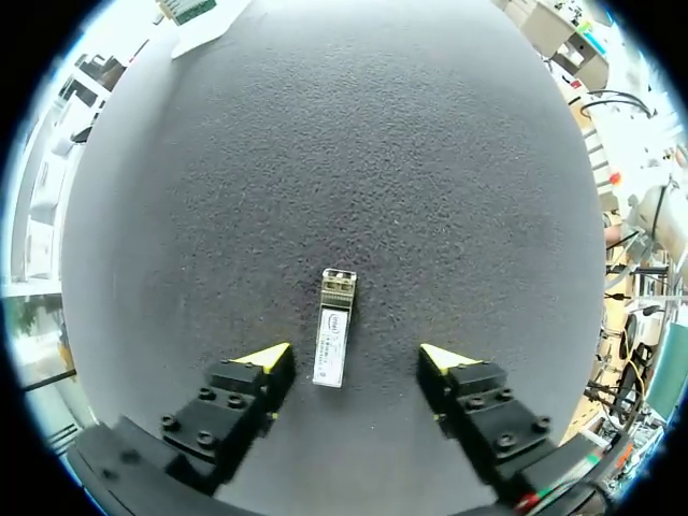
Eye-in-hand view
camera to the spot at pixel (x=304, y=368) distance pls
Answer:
The camera is 10.0 centimeters from the spot at pixel (x=304, y=368).
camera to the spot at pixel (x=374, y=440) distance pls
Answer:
The camera is 9.8 centimeters from the spot at pixel (x=374, y=440).
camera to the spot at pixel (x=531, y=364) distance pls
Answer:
The camera is 10.0 centimeters from the spot at pixel (x=531, y=364).
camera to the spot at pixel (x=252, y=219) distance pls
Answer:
The camera is 10.3 centimeters from the spot at pixel (x=252, y=219).
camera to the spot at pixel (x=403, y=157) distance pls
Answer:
The camera is 10.4 centimeters from the spot at pixel (x=403, y=157).
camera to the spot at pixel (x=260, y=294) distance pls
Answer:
The camera is 10.1 centimeters from the spot at pixel (x=260, y=294).
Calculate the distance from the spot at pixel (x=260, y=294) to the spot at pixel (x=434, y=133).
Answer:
Around 12.4 centimeters, point to point.
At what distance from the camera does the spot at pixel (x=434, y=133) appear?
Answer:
10.5 centimeters, roughly.
